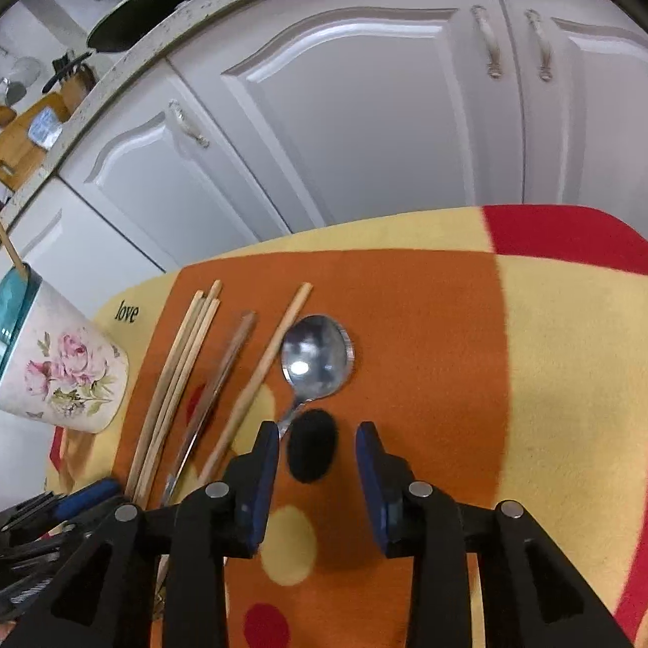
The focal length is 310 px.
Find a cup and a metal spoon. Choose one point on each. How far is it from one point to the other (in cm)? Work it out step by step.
Cup: pixel (53, 368), depth: about 16.6 cm
Metal spoon: pixel (315, 349), depth: about 14.2 cm
Gap in the image plane: about 19.1 cm
Depth gap = 16.6 - 14.2 = 2.4 cm
Distance = sqrt(gap in the image plane^2 + depth gap^2) = sqrt(19.1^2 + 2.4^2) = 19.3 cm
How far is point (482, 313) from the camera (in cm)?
13.6
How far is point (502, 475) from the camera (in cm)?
10.3
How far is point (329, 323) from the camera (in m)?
0.148
